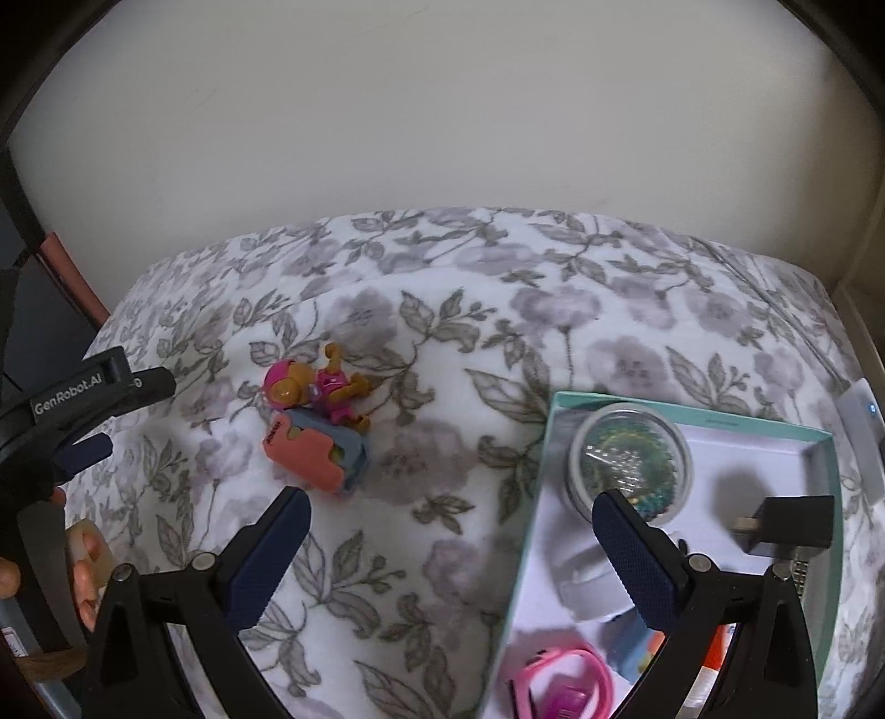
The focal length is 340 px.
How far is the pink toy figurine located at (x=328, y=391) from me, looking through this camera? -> 21.0cm
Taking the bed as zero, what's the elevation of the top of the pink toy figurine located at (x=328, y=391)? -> 3.5cm
